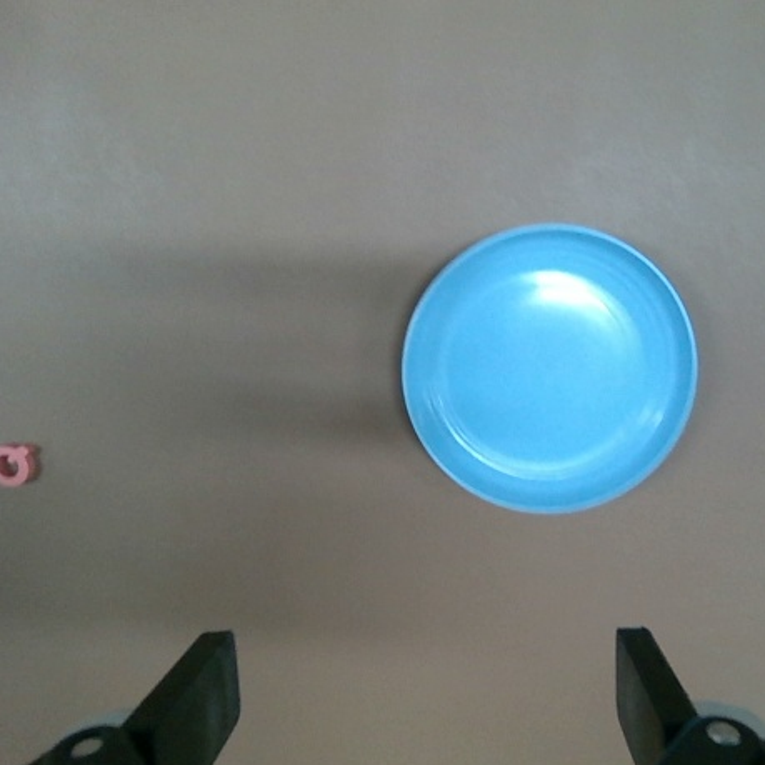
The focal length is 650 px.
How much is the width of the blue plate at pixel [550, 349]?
Around 19.6 centimeters.
